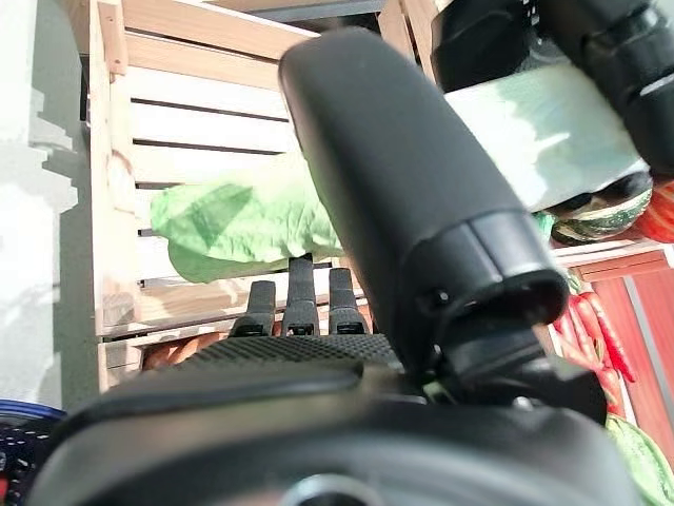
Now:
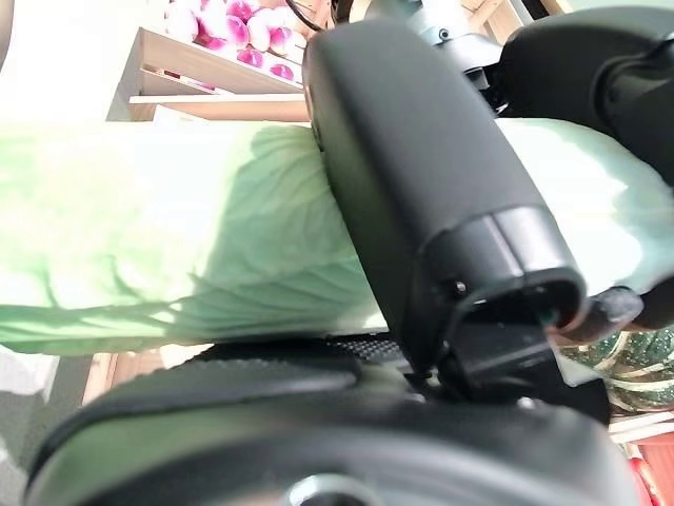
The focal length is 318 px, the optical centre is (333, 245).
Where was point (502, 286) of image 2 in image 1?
on the gripper
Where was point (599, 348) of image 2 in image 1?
hidden
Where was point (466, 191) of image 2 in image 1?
moved
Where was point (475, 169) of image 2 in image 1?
moved
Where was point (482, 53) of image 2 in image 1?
out of view
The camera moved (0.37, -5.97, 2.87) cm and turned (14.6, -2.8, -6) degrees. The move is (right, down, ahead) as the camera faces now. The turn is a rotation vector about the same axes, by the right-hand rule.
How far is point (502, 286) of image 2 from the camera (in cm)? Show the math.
In image 1: it moves with the camera, so can't triangulate
Estimated depth ~ 4.7 cm
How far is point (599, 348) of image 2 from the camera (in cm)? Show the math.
In image 1: hidden, so can't triangulate
Estimated depth ~ 29.5 cm
